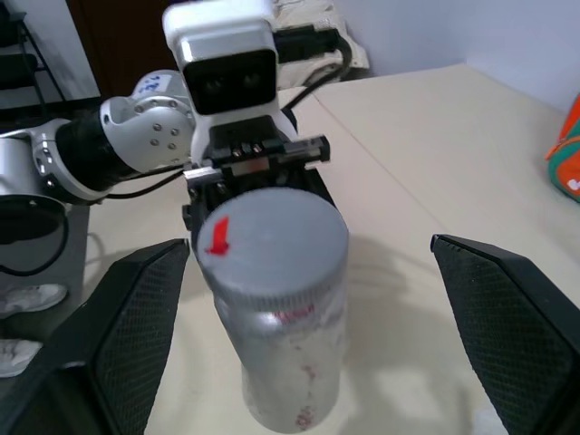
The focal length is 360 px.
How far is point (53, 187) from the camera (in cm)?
25.9
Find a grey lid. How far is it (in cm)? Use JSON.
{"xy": [285, 258], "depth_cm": 9.6}
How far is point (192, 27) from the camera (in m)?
0.139
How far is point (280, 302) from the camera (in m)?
0.090
